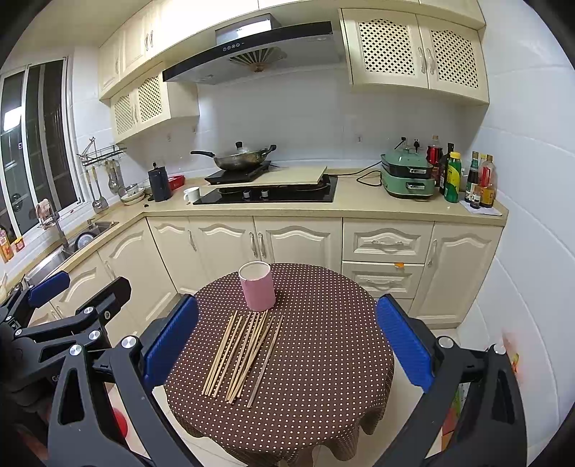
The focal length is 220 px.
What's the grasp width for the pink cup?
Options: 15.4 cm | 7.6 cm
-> 7.6 cm
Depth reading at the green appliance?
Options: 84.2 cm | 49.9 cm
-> 84.2 cm
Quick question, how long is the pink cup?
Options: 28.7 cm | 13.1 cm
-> 13.1 cm
